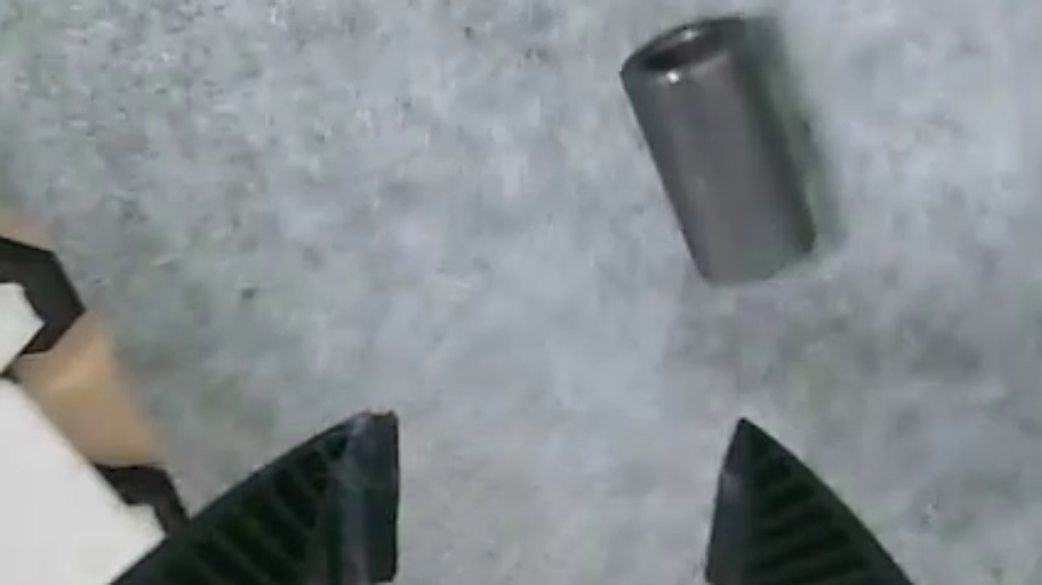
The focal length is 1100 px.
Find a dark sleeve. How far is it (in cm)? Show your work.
Position in the image: (726, 148)
Opposite edges: (686, 22), (785, 268)
Span in the image = √((785 - 686)² + (268 - 22)²) = 265 px
Actual span ≈ 3.8 cm
Distance from the camera = focal length × actual span / span in the image = 1100 × 3.8 / 265 = 15.8 cm
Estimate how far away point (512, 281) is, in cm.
18.8
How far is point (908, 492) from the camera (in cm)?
19.4
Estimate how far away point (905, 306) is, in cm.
17.6
